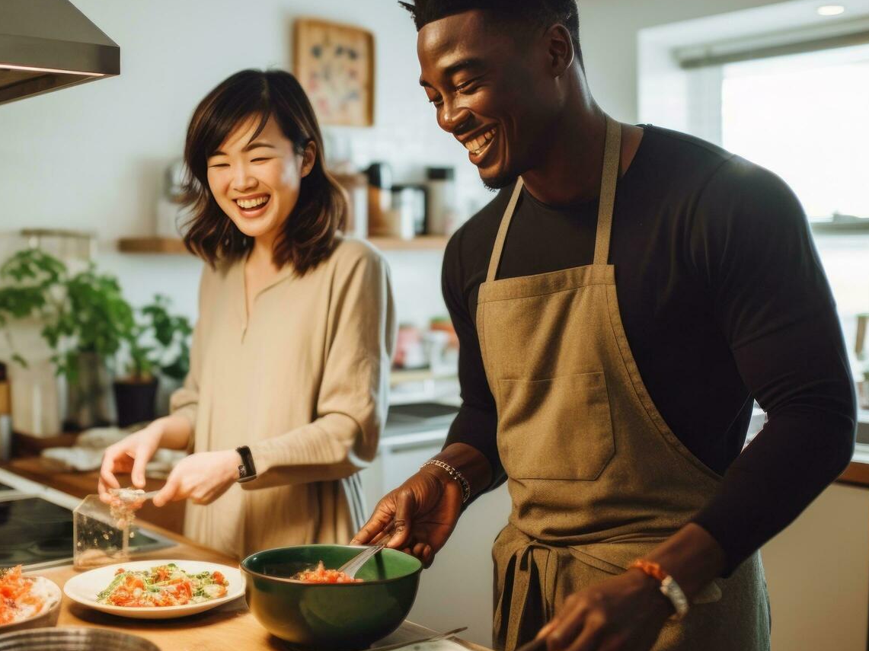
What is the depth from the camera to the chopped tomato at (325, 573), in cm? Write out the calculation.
Opposite edges: (296, 575), (358, 579)
True size across the view ~ 7.8 cm
Size in pixels = sqrt((358 - 296)**2 + (579 - 575)**2) = 62 px
Focal length ~ 1000 px
Distance from the camera = focal length * true size / size in pixels = 1000 * 7.8 / 62 = 125.8 cm
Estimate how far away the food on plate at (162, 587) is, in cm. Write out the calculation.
Opposite edges: (98, 593), (228, 587)
True size across the view ~ 18.1 cm
Size in pixels = sqrt((228 - 98)**2 + (593 - 587)**2) = 130 px
Distance from the camera = focal length * true size / size in pixels = 1000 * 18.1 / 130 = 139.2 cm
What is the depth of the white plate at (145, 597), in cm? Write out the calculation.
Opposite edges: (63, 588), (246, 588)
True size across the view ~ 26.1 cm
Size in pixels = 246 - 63 = 183 px
Distance from the camera = focal length * true size / size in pixels = 1000 * 26.1 / 183 = 142.6 cm
